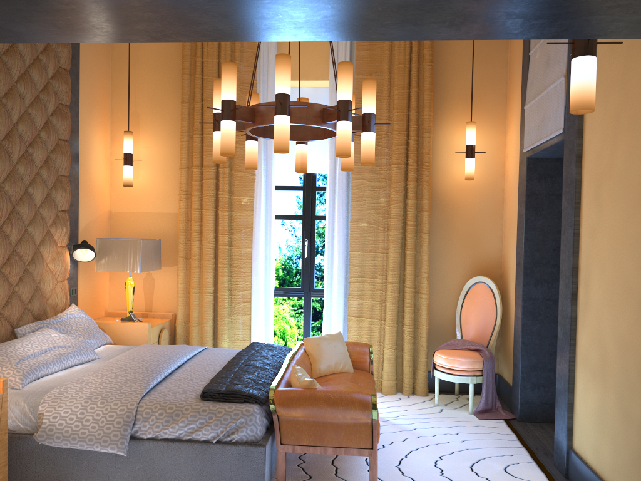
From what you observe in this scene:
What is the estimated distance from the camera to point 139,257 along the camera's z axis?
16.0 feet

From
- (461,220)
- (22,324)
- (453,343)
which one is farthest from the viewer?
(461,220)

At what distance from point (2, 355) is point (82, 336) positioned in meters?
0.84

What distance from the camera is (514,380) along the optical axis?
4.70 meters

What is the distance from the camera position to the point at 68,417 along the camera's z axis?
3.08 m

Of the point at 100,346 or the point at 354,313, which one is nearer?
the point at 100,346

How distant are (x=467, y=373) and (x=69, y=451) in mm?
3078

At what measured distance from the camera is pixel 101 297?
18.0 ft

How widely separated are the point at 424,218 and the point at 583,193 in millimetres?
1901

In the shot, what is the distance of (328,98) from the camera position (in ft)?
18.5

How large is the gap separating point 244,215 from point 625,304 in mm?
3463

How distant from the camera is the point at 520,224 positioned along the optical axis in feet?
15.2

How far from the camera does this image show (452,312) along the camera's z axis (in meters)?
5.37

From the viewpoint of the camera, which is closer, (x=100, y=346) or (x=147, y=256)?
(x=100, y=346)

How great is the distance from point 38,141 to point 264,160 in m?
1.98

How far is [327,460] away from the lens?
12.0 ft

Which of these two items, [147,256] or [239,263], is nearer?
[147,256]

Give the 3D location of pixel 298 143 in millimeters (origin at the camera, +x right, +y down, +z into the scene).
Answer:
(-160, -779, 3991)

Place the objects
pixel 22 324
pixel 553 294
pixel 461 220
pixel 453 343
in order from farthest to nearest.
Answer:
1. pixel 461 220
2. pixel 453 343
3. pixel 553 294
4. pixel 22 324

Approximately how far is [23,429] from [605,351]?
10.8 feet

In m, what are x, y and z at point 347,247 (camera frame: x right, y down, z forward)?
(0.26, -0.05, 5.37)

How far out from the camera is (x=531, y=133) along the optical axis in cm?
431

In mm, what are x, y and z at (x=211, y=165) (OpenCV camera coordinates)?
(-1042, -831, 5296)
